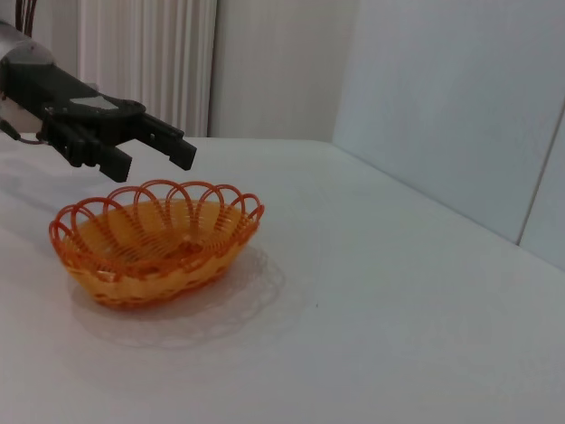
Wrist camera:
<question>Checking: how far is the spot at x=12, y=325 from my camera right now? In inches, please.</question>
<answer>Approximately 13.3 inches.</answer>
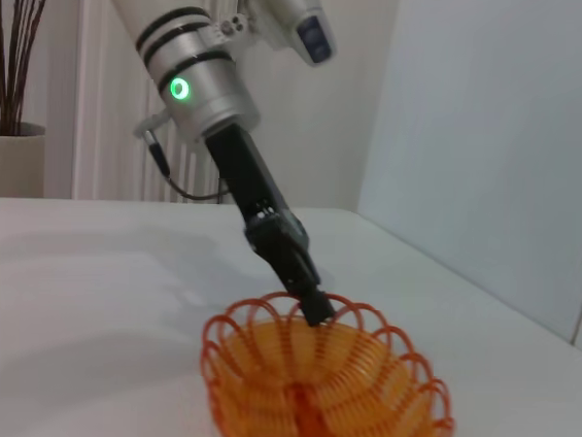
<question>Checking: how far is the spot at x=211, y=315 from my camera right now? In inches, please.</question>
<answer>Approximately 20.0 inches.</answer>
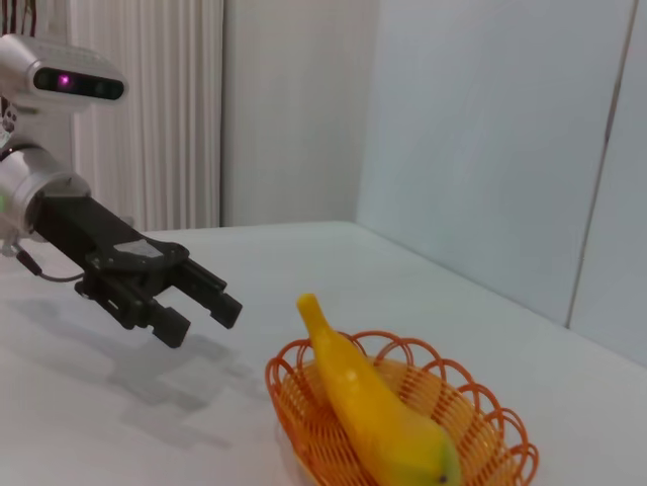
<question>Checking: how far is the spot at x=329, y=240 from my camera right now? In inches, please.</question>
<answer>Approximately 33.0 inches.</answer>
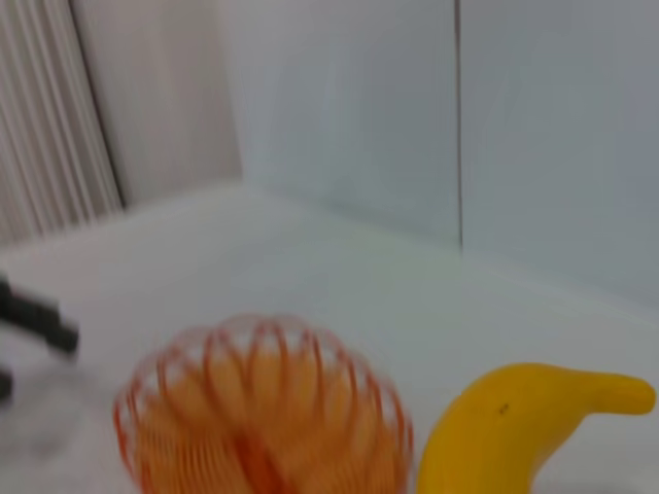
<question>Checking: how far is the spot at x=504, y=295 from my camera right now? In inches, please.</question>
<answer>Approximately 19.7 inches.</answer>
